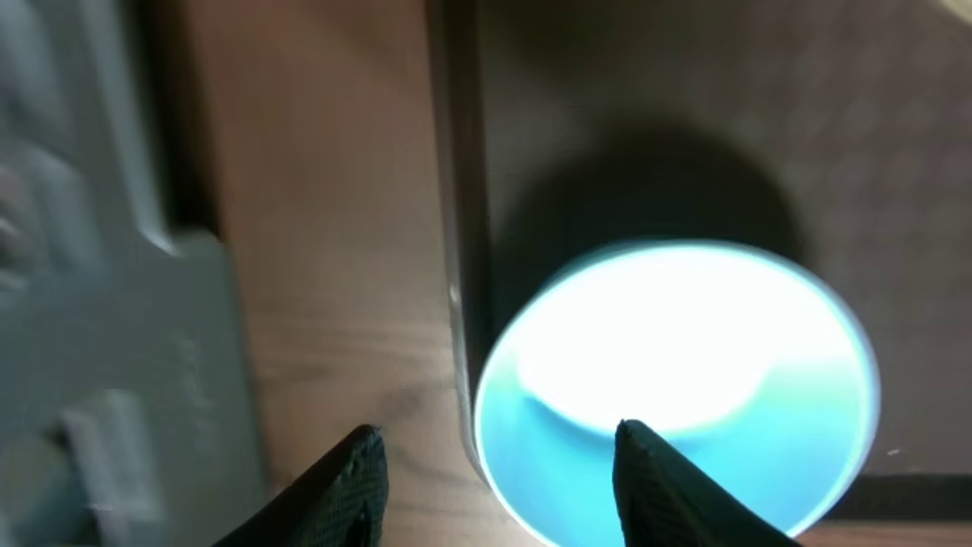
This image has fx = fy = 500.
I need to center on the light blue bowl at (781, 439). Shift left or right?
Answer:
Right.
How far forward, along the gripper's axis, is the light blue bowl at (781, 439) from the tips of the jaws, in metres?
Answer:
Around 0.059 m.
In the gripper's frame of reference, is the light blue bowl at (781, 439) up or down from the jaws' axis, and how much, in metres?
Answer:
Down: 0.056 m.
